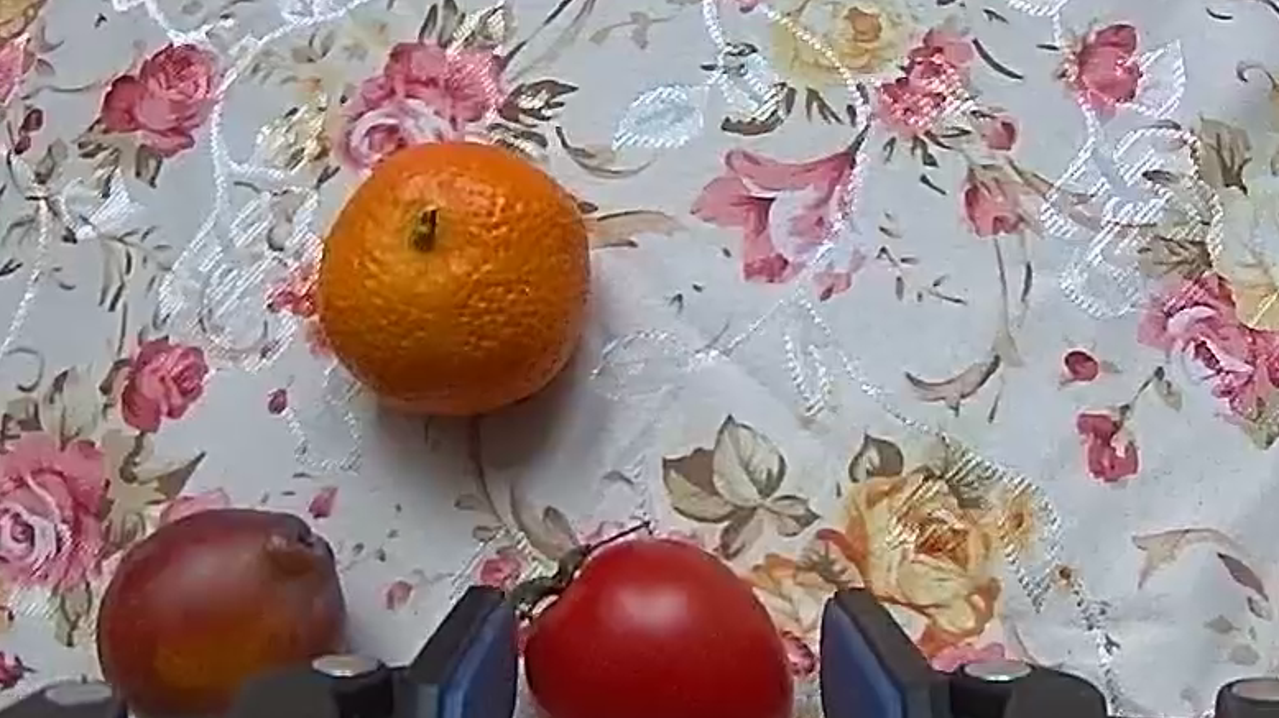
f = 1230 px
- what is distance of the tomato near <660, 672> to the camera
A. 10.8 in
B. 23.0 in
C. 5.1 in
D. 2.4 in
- C. 5.1 in
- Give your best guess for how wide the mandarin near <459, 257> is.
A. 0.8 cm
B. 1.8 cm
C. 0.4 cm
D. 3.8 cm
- D. 3.8 cm
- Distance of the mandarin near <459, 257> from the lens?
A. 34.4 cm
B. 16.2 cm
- B. 16.2 cm
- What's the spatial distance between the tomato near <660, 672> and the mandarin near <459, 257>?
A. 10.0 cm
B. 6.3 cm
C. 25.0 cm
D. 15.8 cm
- B. 6.3 cm
